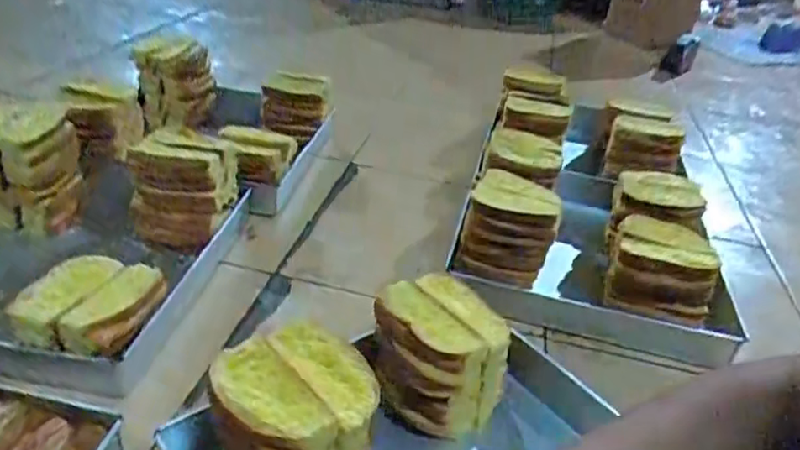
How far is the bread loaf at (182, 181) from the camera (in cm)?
92.9
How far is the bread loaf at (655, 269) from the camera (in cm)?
86.2
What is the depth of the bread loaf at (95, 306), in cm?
69.2
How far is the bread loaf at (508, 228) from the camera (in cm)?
91.0
